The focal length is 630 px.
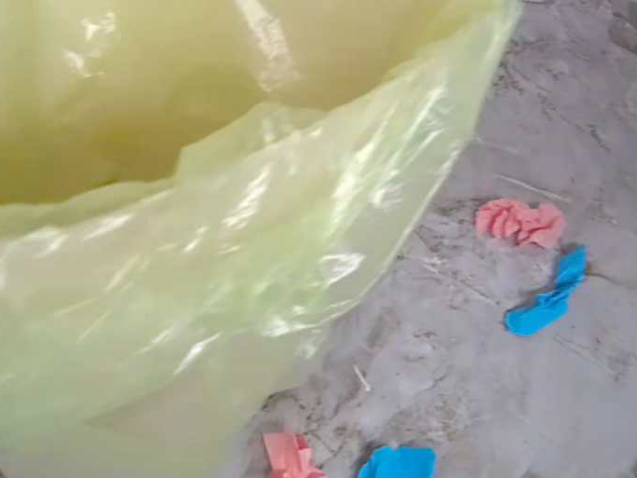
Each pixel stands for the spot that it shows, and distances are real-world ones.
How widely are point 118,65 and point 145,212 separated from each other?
0.818 ft

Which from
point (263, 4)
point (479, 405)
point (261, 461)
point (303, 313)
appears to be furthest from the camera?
point (479, 405)

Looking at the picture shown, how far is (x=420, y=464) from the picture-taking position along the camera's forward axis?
14.76 inches

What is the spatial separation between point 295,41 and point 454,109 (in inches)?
4.91

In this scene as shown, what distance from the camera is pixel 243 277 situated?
0.458 feet

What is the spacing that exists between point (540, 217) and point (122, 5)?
0.352m

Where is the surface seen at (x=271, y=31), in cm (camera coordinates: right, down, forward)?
(-2.1, -8.5, 27.3)

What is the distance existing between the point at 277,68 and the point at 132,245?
6.92 inches

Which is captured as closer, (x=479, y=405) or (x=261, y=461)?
(x=261, y=461)

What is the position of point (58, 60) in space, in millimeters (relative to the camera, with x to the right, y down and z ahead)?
(-133, -86, 317)

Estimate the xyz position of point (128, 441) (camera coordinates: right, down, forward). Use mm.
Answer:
(-47, 47, 157)

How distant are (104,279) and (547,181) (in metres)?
0.493

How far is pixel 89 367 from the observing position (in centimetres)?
11.9

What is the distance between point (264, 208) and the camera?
13.6 cm

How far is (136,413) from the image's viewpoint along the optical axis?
0.150 m

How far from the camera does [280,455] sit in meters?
0.367

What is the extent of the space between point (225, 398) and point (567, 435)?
326 millimetres

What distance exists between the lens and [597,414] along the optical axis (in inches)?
17.04

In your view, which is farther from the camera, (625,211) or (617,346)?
(625,211)

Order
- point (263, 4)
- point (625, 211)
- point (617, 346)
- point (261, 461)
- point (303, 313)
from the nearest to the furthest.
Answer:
1. point (303, 313)
2. point (263, 4)
3. point (261, 461)
4. point (617, 346)
5. point (625, 211)

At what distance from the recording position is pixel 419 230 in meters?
0.483

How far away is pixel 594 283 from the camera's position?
0.495m
